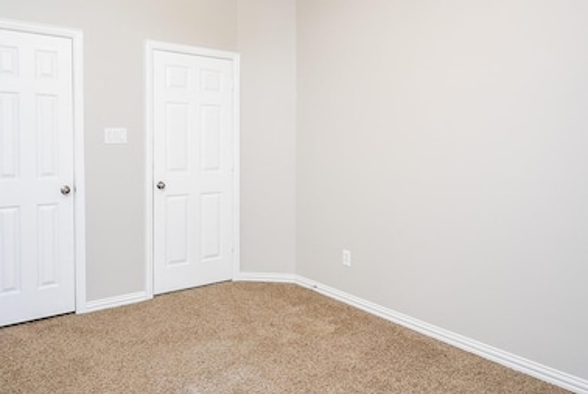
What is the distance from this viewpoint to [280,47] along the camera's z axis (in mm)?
3934

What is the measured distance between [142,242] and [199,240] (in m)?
0.53

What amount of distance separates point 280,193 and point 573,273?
2326 millimetres

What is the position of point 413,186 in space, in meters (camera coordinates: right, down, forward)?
(0.82, -0.09, 3.11)

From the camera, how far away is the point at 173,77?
3625 mm

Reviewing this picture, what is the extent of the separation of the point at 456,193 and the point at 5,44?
3.17 meters

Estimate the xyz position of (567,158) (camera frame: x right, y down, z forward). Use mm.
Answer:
(1418, -214, 2375)

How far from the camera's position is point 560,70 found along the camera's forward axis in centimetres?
235

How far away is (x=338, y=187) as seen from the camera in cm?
367

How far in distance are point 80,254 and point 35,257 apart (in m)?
0.30

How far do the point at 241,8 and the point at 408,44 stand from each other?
1669 millimetres

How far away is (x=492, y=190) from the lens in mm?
2696

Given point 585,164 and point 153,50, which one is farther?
point 153,50

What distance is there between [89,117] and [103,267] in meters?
1.15

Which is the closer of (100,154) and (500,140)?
(500,140)

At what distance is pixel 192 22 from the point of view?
3.65 metres

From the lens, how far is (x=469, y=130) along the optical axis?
2.77m

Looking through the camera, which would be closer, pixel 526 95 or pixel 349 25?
pixel 526 95

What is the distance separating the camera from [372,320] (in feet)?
10.9

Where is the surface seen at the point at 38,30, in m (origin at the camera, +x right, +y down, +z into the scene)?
(-1.81, -1.18, 2.94)

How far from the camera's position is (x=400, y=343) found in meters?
2.94

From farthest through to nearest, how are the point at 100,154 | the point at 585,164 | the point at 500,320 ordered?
the point at 100,154 > the point at 500,320 > the point at 585,164

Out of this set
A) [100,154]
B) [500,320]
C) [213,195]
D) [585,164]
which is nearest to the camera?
[585,164]
